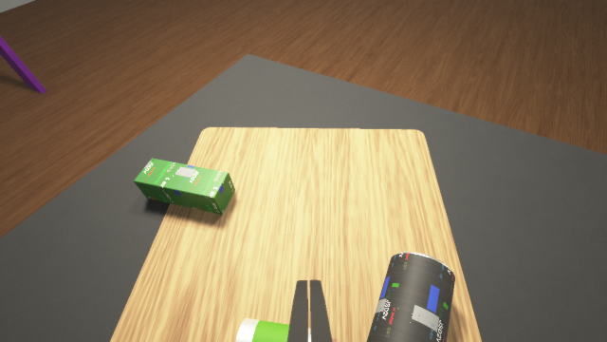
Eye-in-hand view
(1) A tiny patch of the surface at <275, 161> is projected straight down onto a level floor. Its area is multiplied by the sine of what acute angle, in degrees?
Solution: ~90 deg.
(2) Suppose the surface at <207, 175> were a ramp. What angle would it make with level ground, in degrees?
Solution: ~0 deg.
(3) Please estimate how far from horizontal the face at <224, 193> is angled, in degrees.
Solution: ~90 deg.
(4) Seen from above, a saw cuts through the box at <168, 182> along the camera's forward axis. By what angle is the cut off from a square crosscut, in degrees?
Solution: ~15 deg.
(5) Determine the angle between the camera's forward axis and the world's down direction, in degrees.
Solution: ~40 deg.
